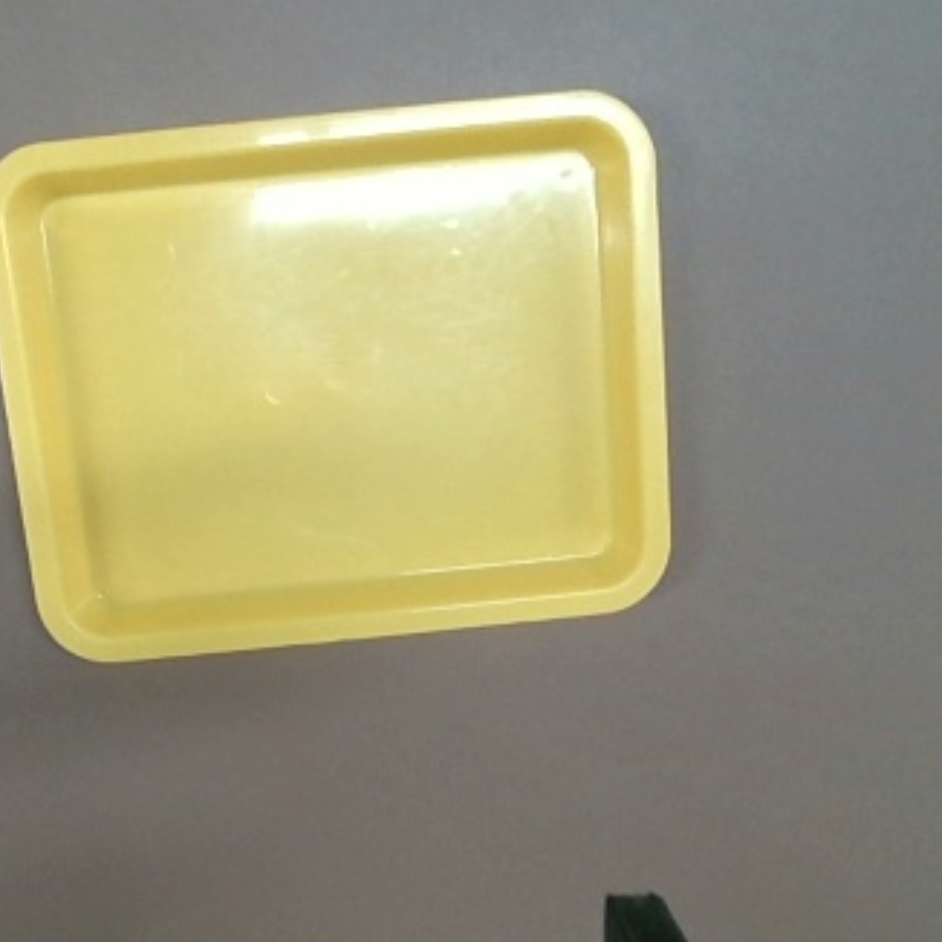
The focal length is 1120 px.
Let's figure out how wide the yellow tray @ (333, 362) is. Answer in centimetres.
About 33.3 cm.
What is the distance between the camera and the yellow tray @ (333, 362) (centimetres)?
About 58.7 cm.
